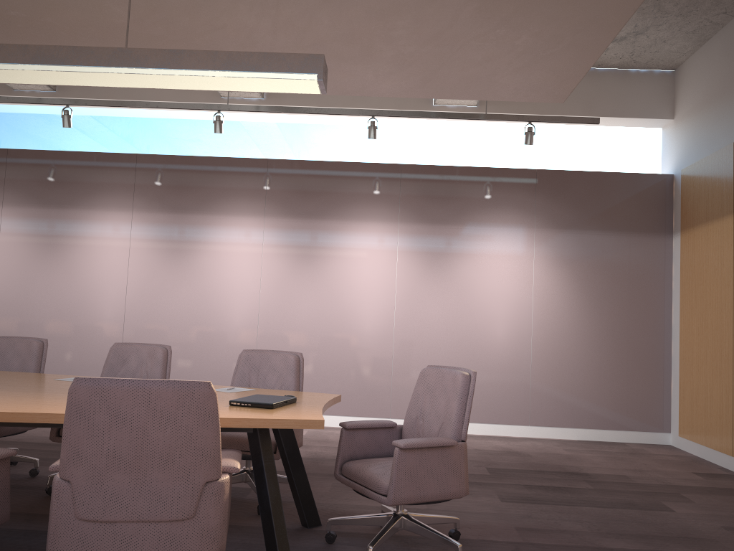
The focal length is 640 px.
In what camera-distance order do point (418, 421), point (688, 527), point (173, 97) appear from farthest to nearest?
point (173, 97) → point (688, 527) → point (418, 421)

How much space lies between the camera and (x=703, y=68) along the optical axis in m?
6.67

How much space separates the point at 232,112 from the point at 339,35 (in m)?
3.85

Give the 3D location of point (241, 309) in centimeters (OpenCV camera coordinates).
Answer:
(-144, 39, 730)

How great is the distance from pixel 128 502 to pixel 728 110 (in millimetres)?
6314

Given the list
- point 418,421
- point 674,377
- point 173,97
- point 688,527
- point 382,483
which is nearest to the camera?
point 382,483

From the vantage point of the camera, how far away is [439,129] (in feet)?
25.3

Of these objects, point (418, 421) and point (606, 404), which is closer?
point (418, 421)

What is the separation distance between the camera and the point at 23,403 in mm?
2786

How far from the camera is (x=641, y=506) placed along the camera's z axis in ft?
14.4

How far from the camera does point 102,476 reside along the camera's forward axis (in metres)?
2.11

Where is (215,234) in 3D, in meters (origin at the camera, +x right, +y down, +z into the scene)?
(-1.76, -0.47, 7.38)

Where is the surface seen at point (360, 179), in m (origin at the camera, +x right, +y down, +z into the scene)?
(-0.08, -1.11, 7.37)

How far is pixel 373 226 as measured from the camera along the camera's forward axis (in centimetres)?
733

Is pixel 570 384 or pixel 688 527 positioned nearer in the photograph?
pixel 688 527

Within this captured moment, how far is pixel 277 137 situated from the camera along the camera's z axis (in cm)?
778

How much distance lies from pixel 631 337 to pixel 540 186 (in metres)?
1.98

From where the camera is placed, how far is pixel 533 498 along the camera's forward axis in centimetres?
448

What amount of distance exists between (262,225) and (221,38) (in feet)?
10.3

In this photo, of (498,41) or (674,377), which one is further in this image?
(674,377)

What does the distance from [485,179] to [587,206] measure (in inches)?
47.0

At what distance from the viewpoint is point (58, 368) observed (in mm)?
7317

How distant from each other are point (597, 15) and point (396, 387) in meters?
4.50
